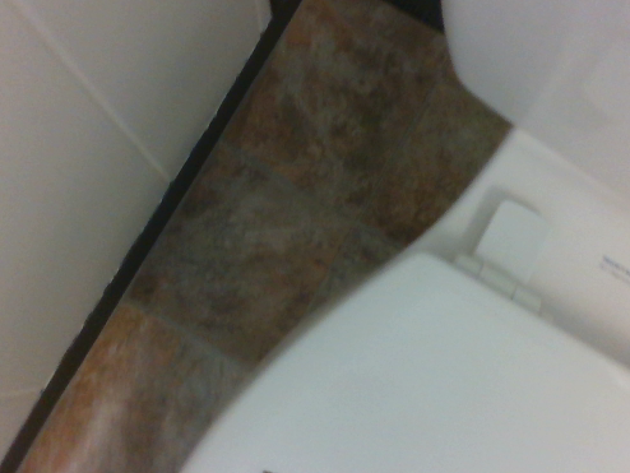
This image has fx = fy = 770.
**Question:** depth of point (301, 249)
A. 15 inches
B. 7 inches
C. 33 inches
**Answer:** C

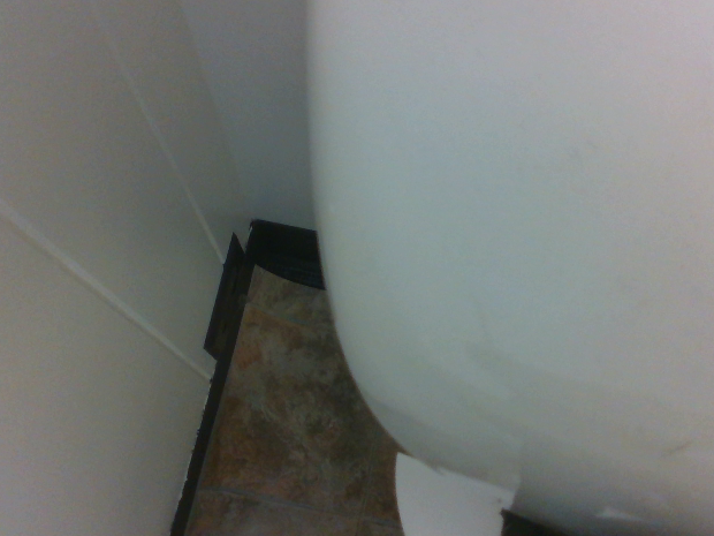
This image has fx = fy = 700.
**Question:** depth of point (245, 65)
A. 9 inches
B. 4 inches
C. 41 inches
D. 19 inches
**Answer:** D

